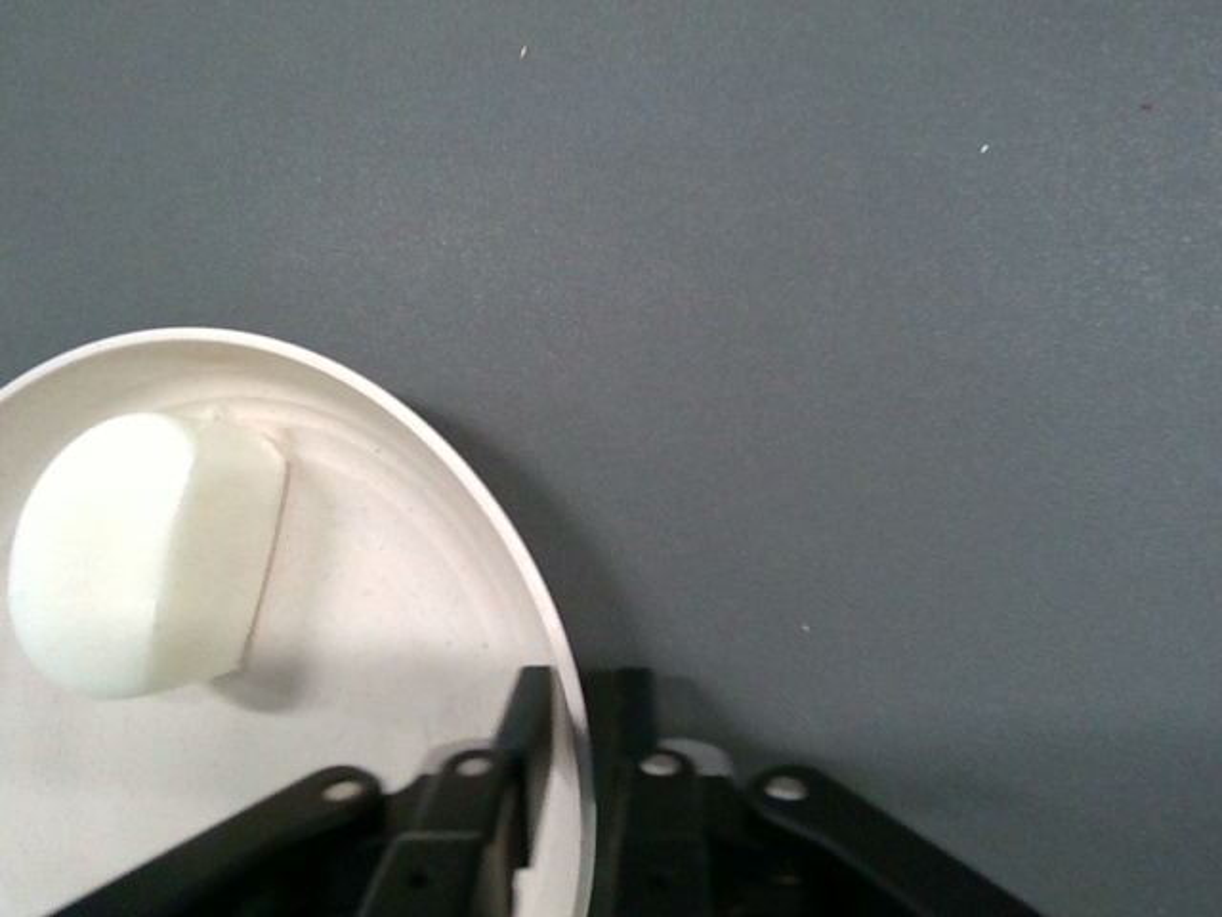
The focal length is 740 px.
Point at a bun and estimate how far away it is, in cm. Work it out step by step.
Position in the image: (138, 554)
Opposite edges: (111, 698), (172, 416)
Size in the image = √((172 − 111)² + (698 − 416)²) = 289 px
True size ≈ 5.9 cm
Depth = focal length × true size ÷ size in the image = 740 × 5.9 ÷ 289 = 15.1 cm
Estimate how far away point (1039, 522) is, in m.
0.154
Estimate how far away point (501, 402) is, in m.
0.179
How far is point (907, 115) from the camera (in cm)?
16.2
